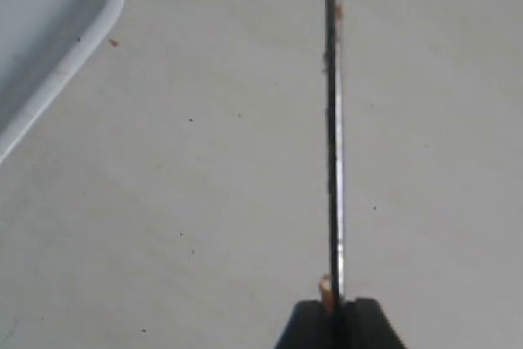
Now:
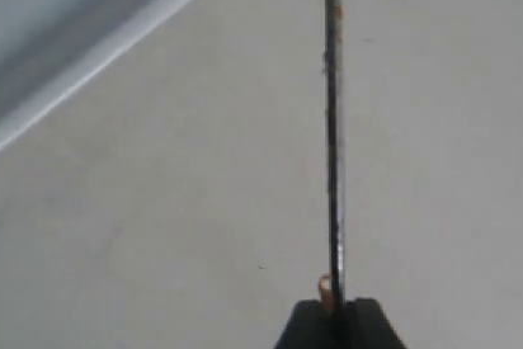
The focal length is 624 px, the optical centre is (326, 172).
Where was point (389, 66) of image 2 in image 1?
[210, 135]
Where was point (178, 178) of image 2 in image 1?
[53, 276]
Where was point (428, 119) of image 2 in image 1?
[256, 168]
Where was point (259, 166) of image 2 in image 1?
[122, 246]
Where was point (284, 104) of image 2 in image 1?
[130, 190]
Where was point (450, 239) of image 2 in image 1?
[302, 258]
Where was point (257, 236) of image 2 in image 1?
[136, 304]
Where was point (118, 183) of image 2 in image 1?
[2, 296]
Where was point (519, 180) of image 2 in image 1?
[347, 194]
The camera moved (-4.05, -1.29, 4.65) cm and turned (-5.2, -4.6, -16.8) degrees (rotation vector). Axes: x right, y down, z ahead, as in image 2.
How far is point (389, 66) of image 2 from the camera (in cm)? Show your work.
Same point in image 1: (210, 135)
Lens distortion: small
Without the rotation = (210, 135) rotated by (5.2, 4.6, 16.8) degrees = (283, 54)
Parallax in x = 283 - 389 = -106 px
Pixels from centre = 283 - 326 = -43 px
Depth = (focal length * move right - pixels from centre * move ahead) / parallax = (624 * (-4.05) - (-43) * 4.65) / (-106) = (-2527.2 - (-199.95)) / (-106) = -2327.25 / (-106) = 22.0 cm
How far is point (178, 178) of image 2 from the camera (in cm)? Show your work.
Same point in image 1: (53, 276)
Lens distortion: small
Without the rotation = (53, 276) rotated by (5.2, 4.6, 16.8) degrees = (102, 144)
Parallax in x = 102 - 178 = -76 px
Pixels from centre = 102 - 326 = -224 px
Depth = (focal length * move right - pixels from centre * move ahead) / parallax = (624 * (-4.05) - (-224) * 4.65) / (-76) = (-2527.2 - (-1041.6)) / (-76) = -1485.6 / (-76) = 19.5 cm
